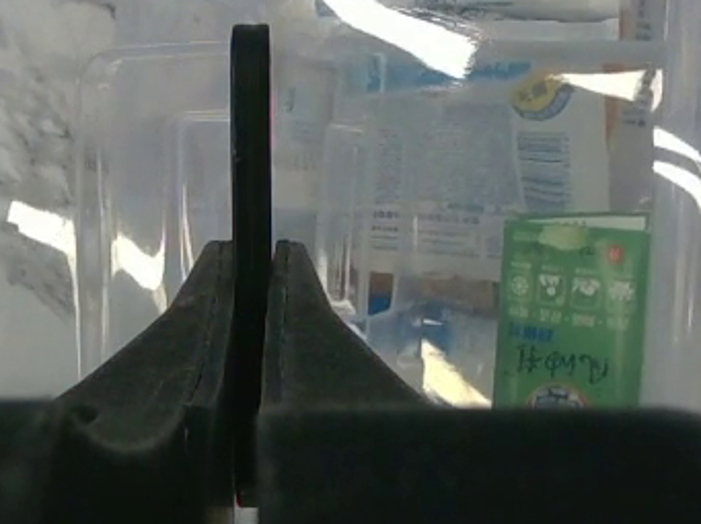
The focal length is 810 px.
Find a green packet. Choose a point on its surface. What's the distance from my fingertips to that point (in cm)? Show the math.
Where the fingertips would meet: at (262, 261), depth ≈ 14.9 cm
Green packet: at (570, 335), depth ≈ 18.5 cm
Ahead = object depth - fingertip depth = 18.5 - 14.9 = 3.6 cm
Right of the fingertips ≈ 6.9 cm
Down from the fingertips ≈ 2.2 cm
Straight-line distance = √(ahead² + right² + down²) = √(3.6² + 6.9² + 2.2²) = 8.1 cm
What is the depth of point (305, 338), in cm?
9.6
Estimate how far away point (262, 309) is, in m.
0.11
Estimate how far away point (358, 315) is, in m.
0.21
